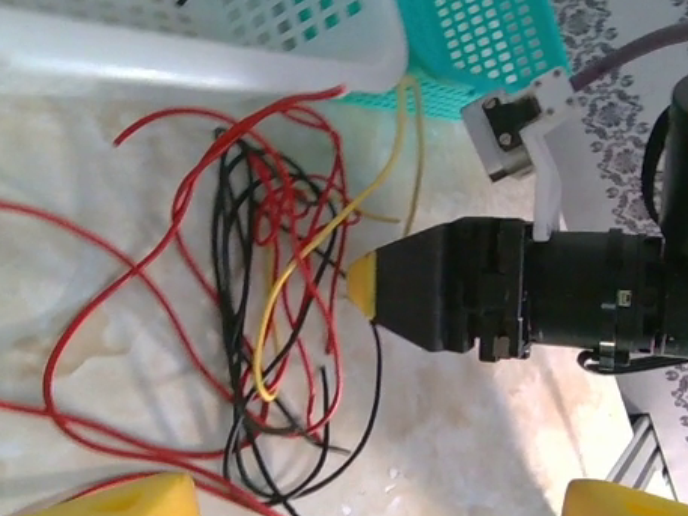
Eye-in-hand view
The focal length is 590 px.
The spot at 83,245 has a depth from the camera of 26.8 cm.
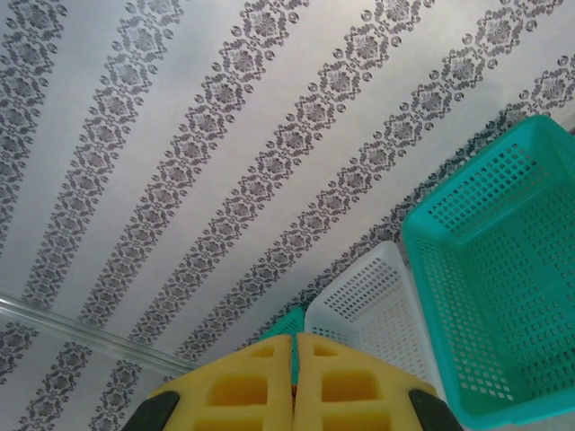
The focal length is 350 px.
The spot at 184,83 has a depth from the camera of 54.1 cm.
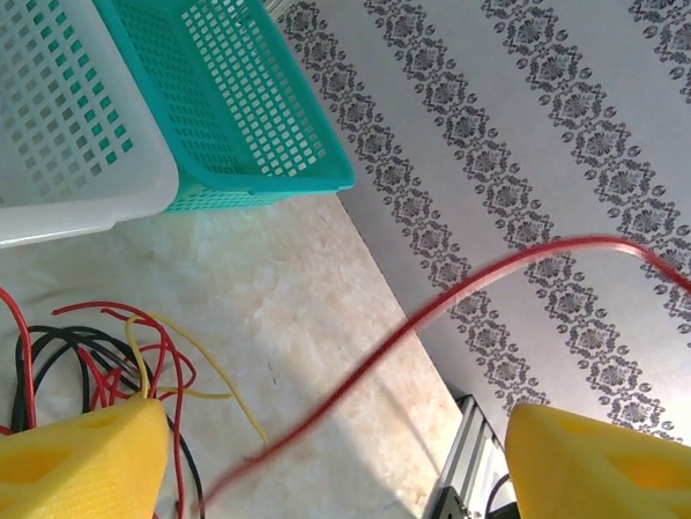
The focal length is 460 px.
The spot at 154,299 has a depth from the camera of 34.7 cm.
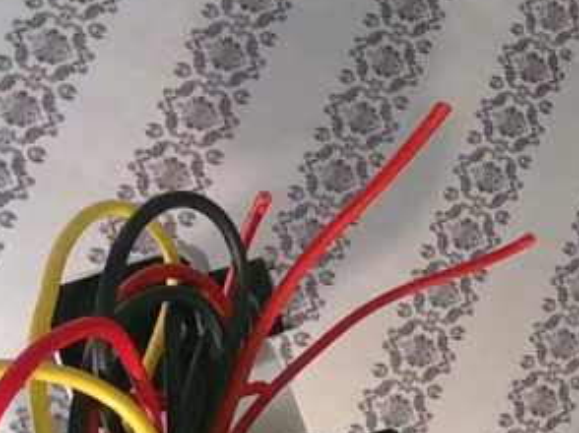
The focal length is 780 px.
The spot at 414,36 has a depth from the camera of 74.1 cm.
